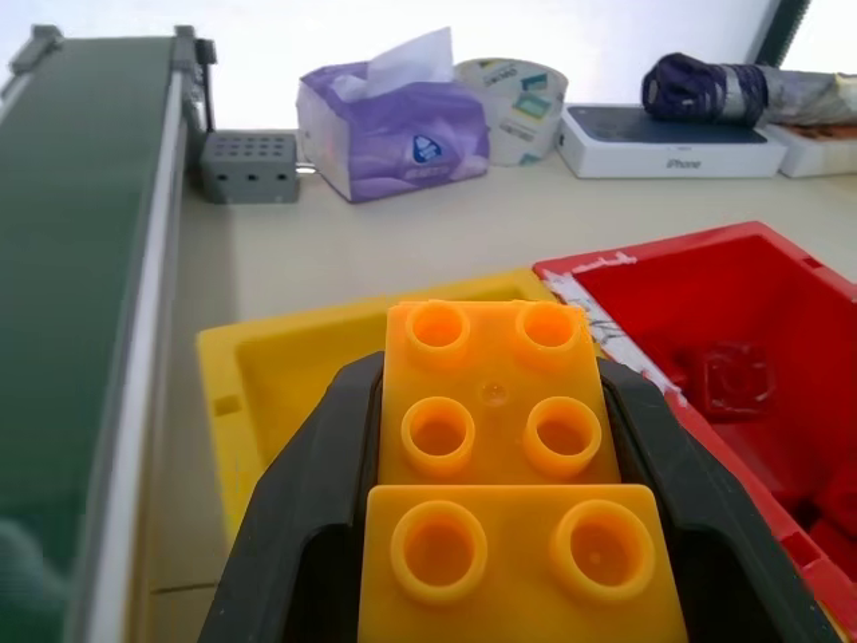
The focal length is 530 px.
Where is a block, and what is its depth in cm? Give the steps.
Position in the image: (496, 395)
Edge pixels: (383, 392), (601, 392)
Span in pixels = 601 - 383 = 218 px
Real span ~ 3.3 cm
Depth = focal length * real span / span in pixels = 530 * 3.3 / 218 = 8.0 cm
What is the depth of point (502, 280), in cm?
19.8
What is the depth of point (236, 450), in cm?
13.5
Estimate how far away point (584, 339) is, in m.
0.086
